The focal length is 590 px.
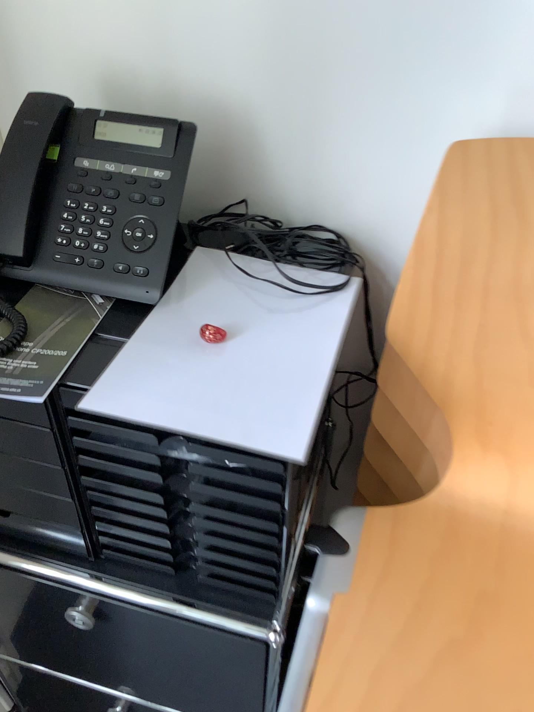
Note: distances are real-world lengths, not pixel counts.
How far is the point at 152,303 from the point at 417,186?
1.13ft

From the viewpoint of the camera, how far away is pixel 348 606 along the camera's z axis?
606 mm

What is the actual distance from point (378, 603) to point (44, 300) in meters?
0.49

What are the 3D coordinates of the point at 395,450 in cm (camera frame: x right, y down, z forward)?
(18, 14, 84)

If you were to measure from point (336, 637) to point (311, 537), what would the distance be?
0.14 m

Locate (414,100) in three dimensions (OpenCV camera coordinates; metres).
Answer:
(0.16, -0.27, 0.65)

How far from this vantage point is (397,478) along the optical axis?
34.6 inches

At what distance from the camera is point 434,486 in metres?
0.81

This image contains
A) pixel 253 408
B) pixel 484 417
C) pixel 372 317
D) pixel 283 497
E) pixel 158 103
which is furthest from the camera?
pixel 283 497

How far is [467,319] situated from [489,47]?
279mm

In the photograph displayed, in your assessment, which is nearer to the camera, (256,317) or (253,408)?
(253,408)

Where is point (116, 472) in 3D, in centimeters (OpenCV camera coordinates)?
(-17, 14, 67)

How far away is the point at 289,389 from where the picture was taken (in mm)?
562

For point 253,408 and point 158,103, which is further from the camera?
point 158,103

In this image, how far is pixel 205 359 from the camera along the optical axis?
593mm

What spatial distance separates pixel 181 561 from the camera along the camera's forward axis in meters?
0.74

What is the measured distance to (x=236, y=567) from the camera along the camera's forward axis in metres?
0.73

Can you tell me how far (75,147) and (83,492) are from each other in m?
0.40

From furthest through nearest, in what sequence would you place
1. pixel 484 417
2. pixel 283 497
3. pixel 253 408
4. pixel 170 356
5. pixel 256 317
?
pixel 283 497 → pixel 484 417 → pixel 256 317 → pixel 170 356 → pixel 253 408

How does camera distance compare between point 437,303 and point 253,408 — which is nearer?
point 253,408

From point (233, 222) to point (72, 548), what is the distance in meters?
0.47

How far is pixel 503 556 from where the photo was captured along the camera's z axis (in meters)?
0.69

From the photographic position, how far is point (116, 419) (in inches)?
22.3
